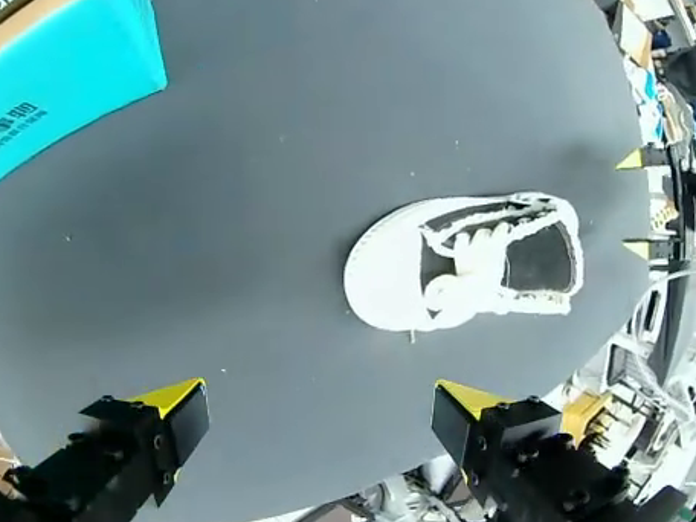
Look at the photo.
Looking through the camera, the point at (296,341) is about 27 centimeters away.
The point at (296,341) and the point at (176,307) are 11 centimeters apart.
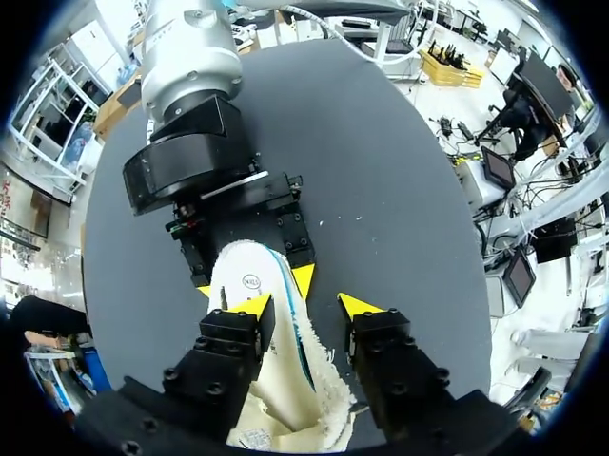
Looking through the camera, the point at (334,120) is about 24 centimeters away.
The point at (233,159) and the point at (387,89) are 29 centimeters apart.
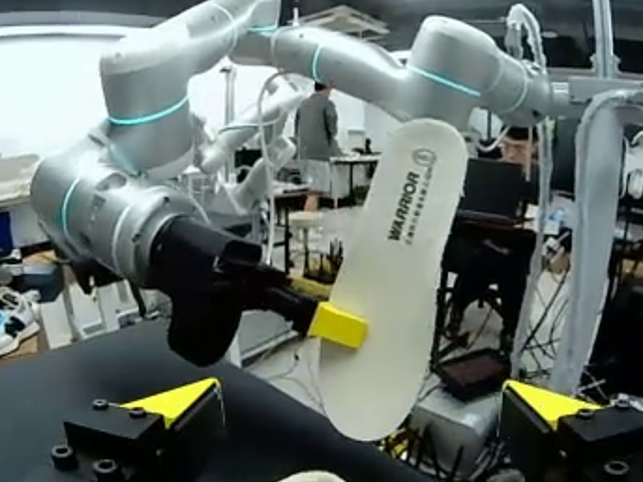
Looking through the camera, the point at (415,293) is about 27 centimeters away.
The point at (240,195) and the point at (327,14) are 356 centimeters apart.
